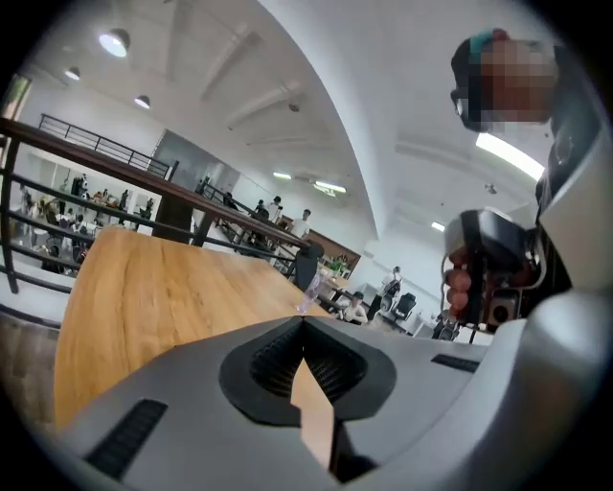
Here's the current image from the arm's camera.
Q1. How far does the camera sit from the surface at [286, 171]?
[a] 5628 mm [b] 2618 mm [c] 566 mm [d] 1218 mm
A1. a

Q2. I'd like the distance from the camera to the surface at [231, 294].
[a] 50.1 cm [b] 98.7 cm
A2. a

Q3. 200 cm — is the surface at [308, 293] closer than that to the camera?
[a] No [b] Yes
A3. b

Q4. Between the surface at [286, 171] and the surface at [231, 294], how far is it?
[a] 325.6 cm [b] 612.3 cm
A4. b

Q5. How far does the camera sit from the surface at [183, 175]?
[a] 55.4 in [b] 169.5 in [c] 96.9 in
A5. b

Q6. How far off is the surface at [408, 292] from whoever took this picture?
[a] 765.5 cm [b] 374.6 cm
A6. b

